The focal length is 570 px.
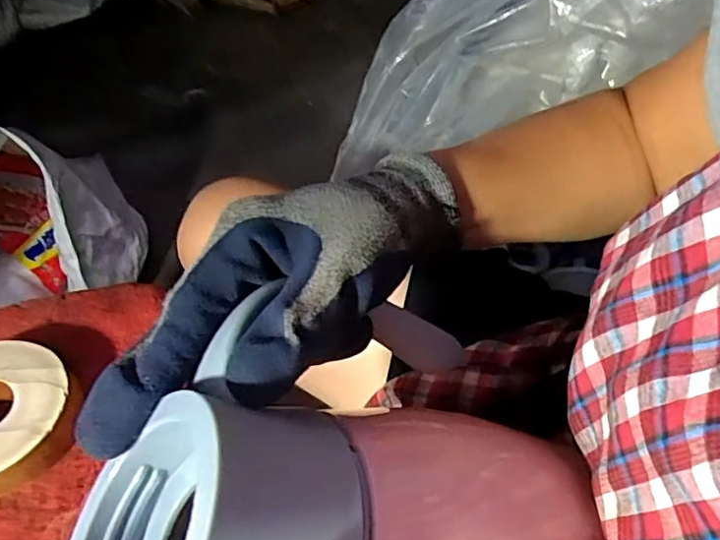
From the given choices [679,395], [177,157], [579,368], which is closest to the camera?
[679,395]

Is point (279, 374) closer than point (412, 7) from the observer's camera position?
Yes

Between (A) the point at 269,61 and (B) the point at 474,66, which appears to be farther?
(A) the point at 269,61

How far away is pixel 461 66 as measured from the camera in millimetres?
642

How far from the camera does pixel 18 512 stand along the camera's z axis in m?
0.387

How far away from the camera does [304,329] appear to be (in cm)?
19.6

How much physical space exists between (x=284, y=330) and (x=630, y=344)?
129 mm

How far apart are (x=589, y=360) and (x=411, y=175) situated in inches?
4.54

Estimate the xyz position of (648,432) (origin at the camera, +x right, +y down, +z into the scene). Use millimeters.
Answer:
(95, 53, 175)

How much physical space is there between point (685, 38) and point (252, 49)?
0.981 m

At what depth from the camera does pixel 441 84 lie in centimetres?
65.0

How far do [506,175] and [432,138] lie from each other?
358mm

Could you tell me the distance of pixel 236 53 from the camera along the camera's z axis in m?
1.332

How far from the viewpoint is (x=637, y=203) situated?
1.079 feet

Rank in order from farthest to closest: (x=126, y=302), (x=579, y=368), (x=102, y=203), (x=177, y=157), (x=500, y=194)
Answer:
(x=177, y=157)
(x=102, y=203)
(x=126, y=302)
(x=500, y=194)
(x=579, y=368)

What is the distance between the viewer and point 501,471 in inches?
9.02

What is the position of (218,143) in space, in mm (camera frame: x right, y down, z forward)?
(-303, -279, 1304)

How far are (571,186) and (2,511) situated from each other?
0.407 m

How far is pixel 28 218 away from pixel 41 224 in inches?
0.77

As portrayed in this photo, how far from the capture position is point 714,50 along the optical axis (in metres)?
0.258

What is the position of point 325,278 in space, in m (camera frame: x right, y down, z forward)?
(-0.012, 0.003, 0.209)

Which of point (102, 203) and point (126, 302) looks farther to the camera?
point (102, 203)

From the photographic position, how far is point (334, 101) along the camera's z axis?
50.22 inches
